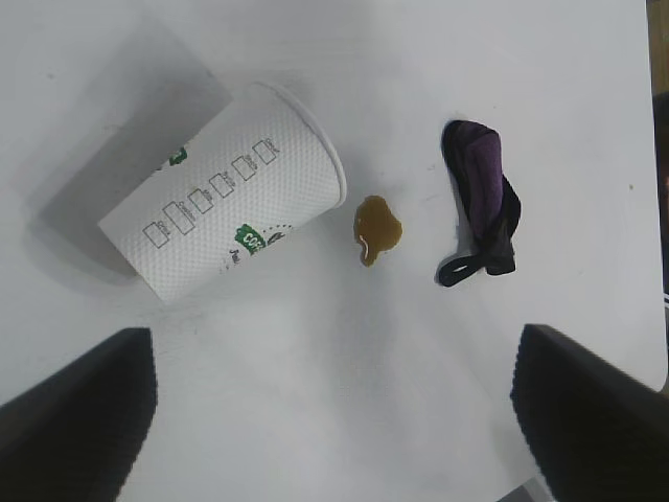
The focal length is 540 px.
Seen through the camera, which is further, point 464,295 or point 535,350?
point 464,295

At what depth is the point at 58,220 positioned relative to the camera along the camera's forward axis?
0.993 feet

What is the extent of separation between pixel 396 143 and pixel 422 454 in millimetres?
248

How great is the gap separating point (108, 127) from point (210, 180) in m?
0.08

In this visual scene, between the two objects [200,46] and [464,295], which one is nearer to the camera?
[200,46]

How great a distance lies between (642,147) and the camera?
1.982 feet

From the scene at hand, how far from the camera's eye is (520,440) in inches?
19.87

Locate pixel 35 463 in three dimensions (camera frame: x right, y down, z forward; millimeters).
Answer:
(-44, 33, 78)

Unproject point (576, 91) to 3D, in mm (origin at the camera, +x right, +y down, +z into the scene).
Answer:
(230, -142, 531)

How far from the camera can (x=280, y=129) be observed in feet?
0.90

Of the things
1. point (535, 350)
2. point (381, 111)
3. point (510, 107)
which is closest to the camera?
point (535, 350)

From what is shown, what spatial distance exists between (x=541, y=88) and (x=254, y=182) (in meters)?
0.34

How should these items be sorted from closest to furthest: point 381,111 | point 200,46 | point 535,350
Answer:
point 535,350, point 200,46, point 381,111

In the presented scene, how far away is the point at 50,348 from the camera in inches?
12.02

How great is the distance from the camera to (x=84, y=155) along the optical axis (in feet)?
0.99

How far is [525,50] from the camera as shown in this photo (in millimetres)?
486

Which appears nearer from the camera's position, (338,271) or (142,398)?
(142,398)

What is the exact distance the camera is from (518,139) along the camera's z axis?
0.48m

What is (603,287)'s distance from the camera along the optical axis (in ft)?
1.87

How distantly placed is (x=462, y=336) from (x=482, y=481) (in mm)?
138

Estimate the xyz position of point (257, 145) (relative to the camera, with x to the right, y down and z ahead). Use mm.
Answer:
(-42, -46, 272)

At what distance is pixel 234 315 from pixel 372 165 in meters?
0.15

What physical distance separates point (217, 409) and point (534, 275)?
0.31 metres
